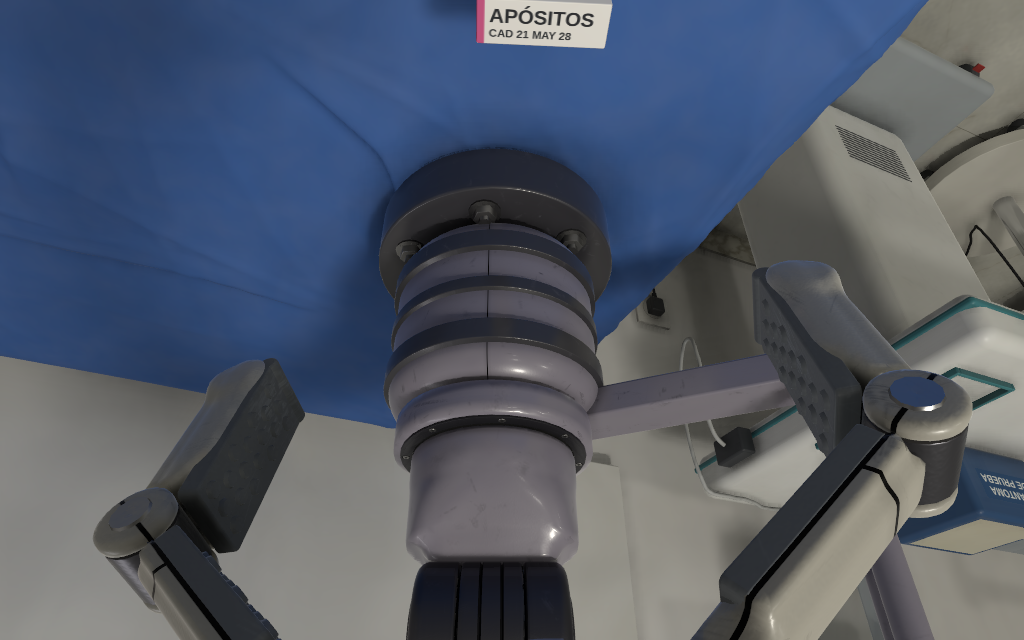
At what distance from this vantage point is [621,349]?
1.379 m

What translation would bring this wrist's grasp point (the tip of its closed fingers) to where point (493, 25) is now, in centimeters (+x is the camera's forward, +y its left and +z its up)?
(21.6, 1.0, 16.0)

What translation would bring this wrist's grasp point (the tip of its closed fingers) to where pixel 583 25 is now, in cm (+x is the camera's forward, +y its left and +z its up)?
(21.6, -3.8, 16.0)

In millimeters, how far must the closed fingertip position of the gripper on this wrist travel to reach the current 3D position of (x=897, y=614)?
320

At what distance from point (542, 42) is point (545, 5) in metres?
0.020

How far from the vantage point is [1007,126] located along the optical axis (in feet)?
4.933

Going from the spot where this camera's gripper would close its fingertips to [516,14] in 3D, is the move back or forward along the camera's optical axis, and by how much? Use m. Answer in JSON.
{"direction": "forward", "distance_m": 0.211}

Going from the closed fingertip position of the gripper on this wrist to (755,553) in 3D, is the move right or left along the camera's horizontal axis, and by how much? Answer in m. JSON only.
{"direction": "right", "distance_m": 0.026}

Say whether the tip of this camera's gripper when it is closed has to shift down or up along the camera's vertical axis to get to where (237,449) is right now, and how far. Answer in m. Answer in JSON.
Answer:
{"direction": "down", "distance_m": 0.018}

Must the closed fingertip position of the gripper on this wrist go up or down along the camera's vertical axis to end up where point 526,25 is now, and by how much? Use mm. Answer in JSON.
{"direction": "up", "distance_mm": 160}

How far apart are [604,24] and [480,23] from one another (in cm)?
6.5

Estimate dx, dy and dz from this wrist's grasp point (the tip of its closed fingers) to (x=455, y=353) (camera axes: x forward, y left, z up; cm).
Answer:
(30.8, 3.8, -1.8)

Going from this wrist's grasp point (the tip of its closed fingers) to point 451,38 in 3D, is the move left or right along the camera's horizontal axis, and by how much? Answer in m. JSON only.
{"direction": "left", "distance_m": 0.041}

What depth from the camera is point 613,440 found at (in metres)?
1.236

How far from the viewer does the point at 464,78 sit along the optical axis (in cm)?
47.5

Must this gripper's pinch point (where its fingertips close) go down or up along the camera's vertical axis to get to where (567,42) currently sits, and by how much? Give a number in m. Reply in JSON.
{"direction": "up", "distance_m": 0.154}

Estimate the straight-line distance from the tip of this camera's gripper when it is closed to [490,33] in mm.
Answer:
270

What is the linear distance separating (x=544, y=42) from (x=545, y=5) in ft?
0.067

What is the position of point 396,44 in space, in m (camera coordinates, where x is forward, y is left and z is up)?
(0.453, 0.080, 0.190)

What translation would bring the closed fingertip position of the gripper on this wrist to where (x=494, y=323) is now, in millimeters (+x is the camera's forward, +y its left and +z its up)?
(312, 12, 2)
